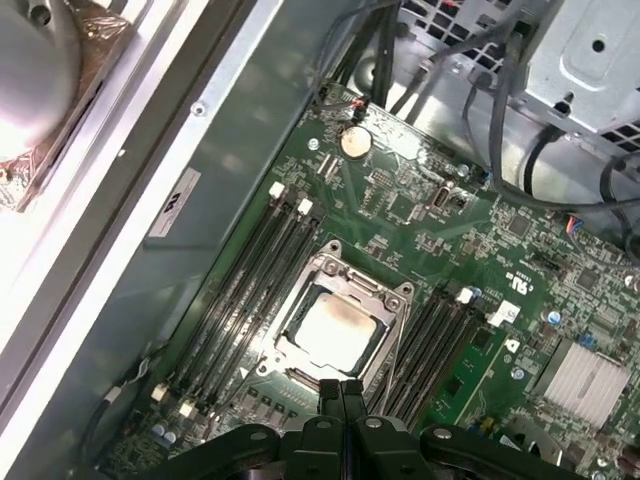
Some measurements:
Input: Need the closer of point column 213, row 301 and point column 209, row 26 to the camera.
Output: point column 209, row 26
Input: Need the closer of point column 114, row 176 and point column 438, row 362 to the camera.
Output: point column 114, row 176
Input: Need the closer of point column 528, row 448 and point column 378, row 109 to the camera.
Output: point column 528, row 448
Input: Report the depth value at point column 372, row 278. I need it in inches. Roughly is fine.
Output: 10
Input: Estimate how far point column 114, row 176 lies from point column 213, row 301 in the physical scene. I need it in inches. Roughly is fine.
Output: 6
Input: how far apart point column 209, row 26 and point column 378, row 109
I need it in inches. Roughly is fine.
Output: 7
